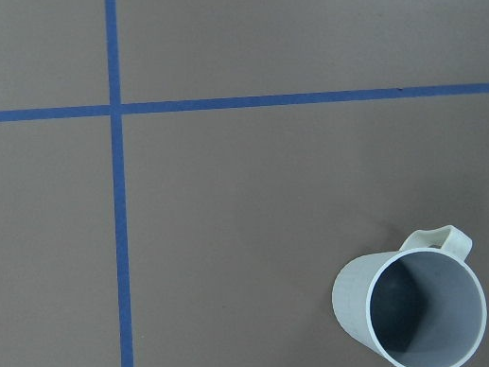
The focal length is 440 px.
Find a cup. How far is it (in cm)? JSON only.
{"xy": [410, 303], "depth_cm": 37.7}
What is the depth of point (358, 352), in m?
0.377
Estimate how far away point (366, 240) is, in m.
0.391
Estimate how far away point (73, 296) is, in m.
0.372
